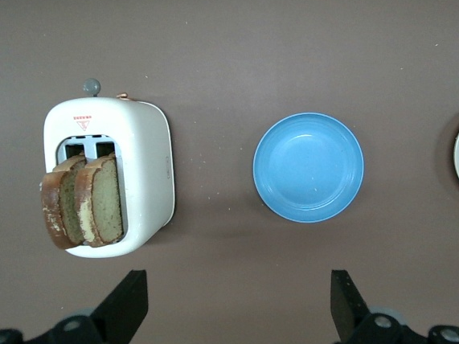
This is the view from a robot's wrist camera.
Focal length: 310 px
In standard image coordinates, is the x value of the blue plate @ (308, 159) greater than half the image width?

Yes

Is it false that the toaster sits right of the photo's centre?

Yes

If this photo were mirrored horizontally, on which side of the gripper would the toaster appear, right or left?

Right

